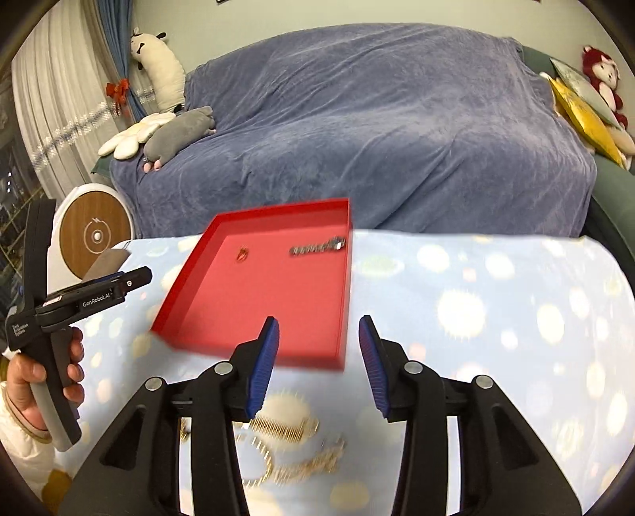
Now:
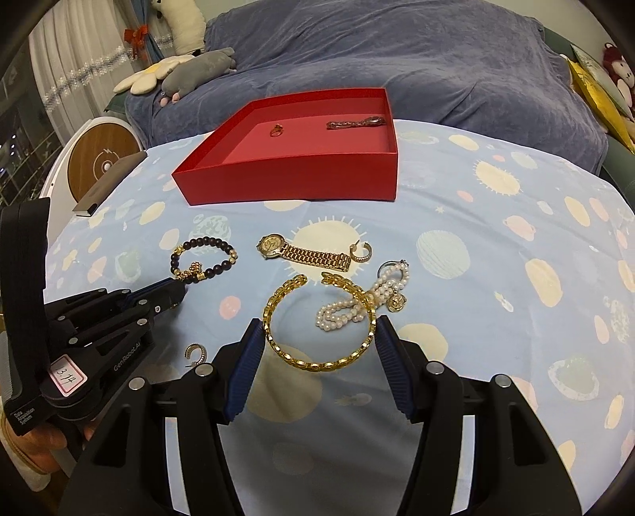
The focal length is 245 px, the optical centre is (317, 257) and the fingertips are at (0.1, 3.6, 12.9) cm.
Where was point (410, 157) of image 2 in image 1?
[368, 304]
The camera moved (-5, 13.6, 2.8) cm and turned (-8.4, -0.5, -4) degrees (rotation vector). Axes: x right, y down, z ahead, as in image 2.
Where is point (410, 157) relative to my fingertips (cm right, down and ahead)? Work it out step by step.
Same point in image 1: (368, 304)
Lens distortion: too large to triangulate
Depth by eye ≈ 26.1 cm
Right of the camera ≈ 11.2 cm
Down from the camera ≈ -12.1 cm
Offset = (right, down, depth) − fingertips = (11.2, -12.1, 26.1) − (0.1, 3.6, 12.9) = (11.1, -15.7, 13.2) cm
If I closed now, would that point be between the fingertips? no
